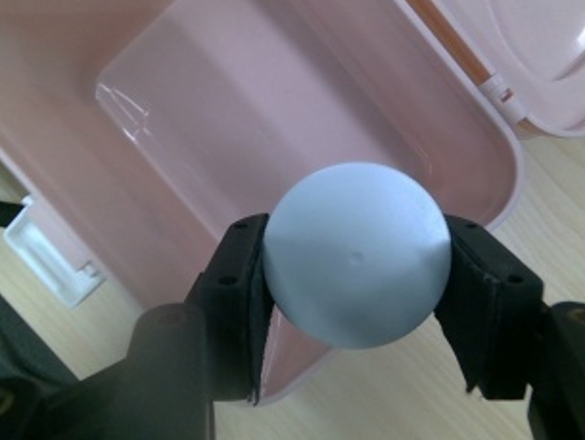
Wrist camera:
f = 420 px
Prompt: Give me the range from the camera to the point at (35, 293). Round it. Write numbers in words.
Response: thirty-one centimetres

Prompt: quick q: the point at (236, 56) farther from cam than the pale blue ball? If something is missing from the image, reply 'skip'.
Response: yes

